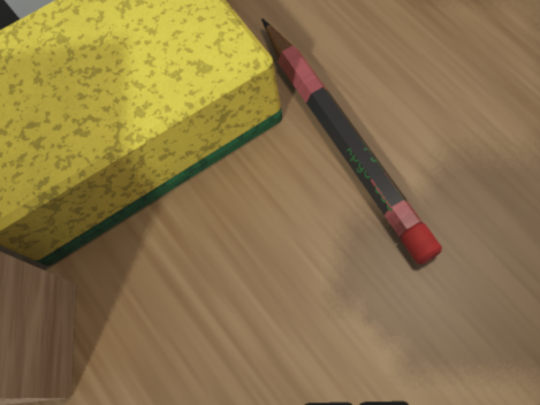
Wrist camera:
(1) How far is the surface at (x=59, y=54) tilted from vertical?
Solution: 90°.
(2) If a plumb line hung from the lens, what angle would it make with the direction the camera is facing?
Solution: 24°.
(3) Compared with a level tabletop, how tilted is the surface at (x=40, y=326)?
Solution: 90°.
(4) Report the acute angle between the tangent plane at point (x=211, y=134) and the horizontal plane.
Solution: 90°.
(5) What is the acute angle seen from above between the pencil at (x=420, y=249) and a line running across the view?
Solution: 61°.
